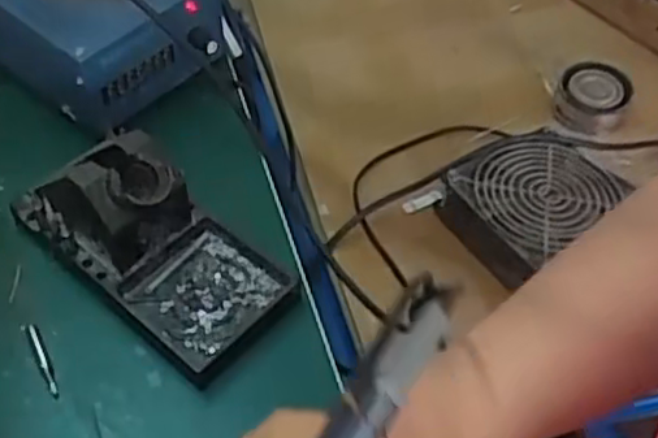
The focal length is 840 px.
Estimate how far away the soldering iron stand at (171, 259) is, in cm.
43.4
